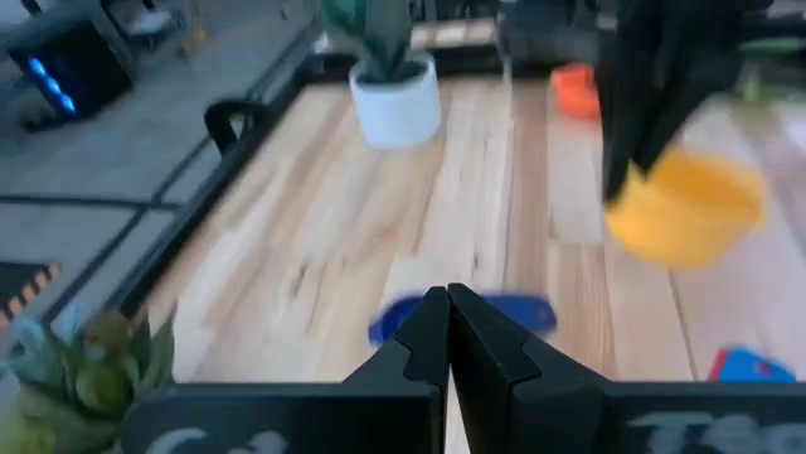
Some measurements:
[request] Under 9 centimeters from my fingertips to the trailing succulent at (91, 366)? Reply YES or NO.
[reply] NO.
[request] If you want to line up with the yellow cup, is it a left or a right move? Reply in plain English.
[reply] It's right for the yellow cup.
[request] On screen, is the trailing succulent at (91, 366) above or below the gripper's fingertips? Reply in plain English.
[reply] In the 2D image, the trailing succulent at (91, 366) is below the gripper's fingertips.
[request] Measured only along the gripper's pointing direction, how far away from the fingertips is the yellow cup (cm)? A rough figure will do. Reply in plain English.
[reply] It's 11 centimeters.
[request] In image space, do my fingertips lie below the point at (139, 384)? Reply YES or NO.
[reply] NO.
